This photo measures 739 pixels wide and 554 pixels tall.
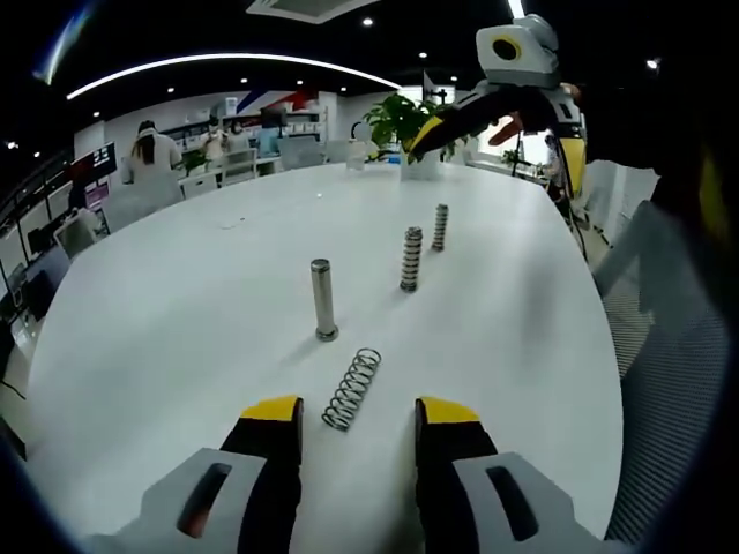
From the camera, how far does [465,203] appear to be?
526mm

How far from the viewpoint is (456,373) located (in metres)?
0.144

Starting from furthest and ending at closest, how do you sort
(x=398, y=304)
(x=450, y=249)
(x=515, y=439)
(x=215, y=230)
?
(x=215, y=230) → (x=450, y=249) → (x=398, y=304) → (x=515, y=439)

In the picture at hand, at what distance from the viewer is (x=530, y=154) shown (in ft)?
8.826

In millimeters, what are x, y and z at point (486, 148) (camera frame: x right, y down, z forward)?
(2516, -2828, 3936)

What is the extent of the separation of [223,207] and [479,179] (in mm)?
1052

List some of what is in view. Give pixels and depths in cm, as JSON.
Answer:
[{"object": "loose spring", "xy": [352, 389], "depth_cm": 13.4}]

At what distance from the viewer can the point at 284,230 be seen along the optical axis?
1.177ft

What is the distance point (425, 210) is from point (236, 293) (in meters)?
0.370

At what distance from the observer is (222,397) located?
12.4cm

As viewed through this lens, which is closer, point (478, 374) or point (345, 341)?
point (478, 374)

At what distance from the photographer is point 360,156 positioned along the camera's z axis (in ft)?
3.021

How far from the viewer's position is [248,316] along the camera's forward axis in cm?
19.1

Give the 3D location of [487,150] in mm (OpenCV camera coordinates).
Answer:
(2533, -2774, 3937)

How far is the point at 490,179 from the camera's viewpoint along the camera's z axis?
3.465 feet

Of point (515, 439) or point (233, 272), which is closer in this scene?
point (515, 439)

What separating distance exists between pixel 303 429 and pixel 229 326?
11.2cm

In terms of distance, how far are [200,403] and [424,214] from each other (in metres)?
0.430
